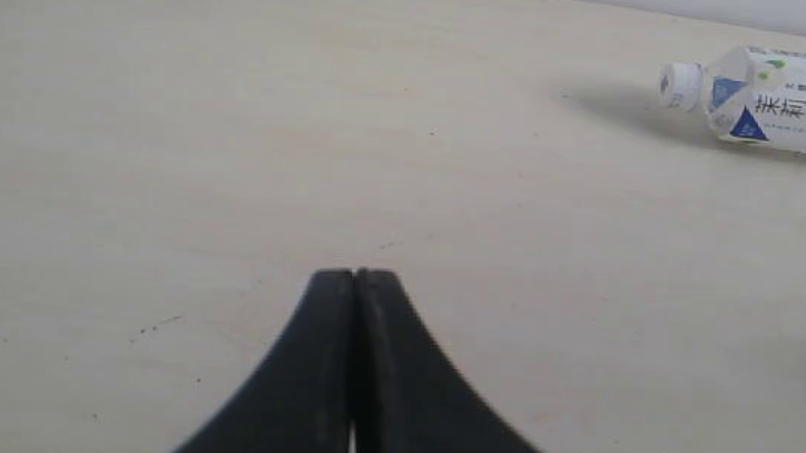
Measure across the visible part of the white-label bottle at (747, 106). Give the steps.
Real size ≈ 6.0 cm
Opposite edges: (743, 142), (755, 47)
Size in pixels = √((755 − 743)² + (142 − 47)²) = 96 px
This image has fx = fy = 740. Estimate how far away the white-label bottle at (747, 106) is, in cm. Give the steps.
Depth = focal length × real size / size in pixels = 740 × 6.0 / 96 = 46.2 cm
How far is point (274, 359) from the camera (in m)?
0.087
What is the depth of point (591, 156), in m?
0.465
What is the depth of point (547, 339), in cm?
34.4
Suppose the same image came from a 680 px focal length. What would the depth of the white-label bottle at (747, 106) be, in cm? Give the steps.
Depth = focal length × real size / size in pixels = 680 × 6.0 / 96 = 42.5 cm
